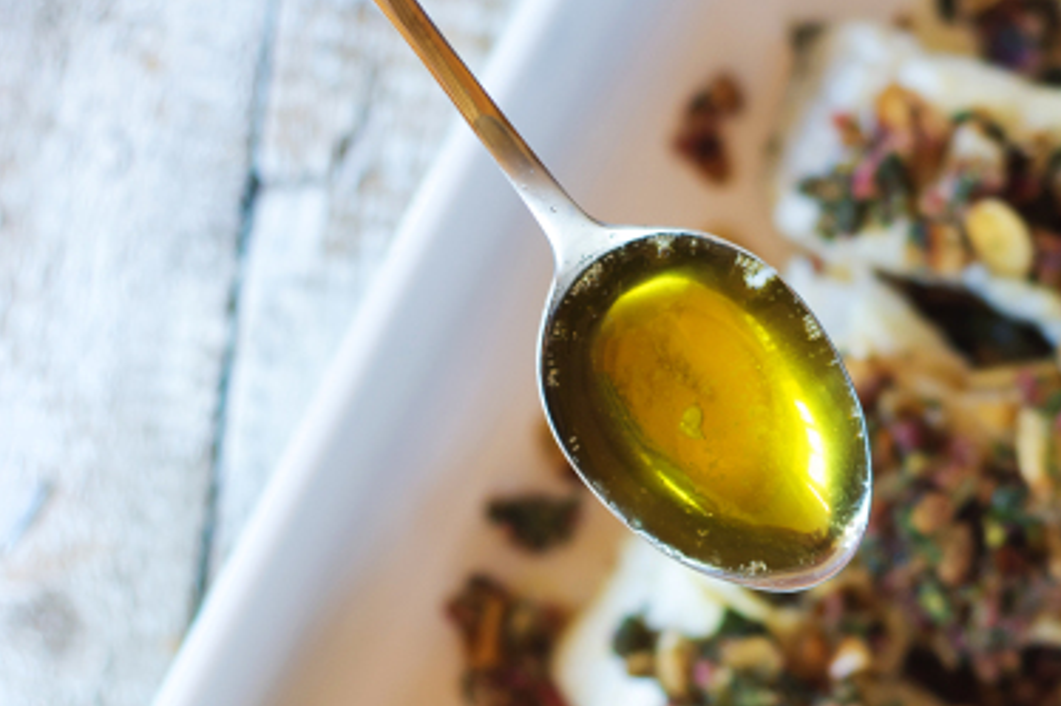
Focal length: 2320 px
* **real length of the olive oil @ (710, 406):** 5cm
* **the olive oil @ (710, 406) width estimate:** 4cm
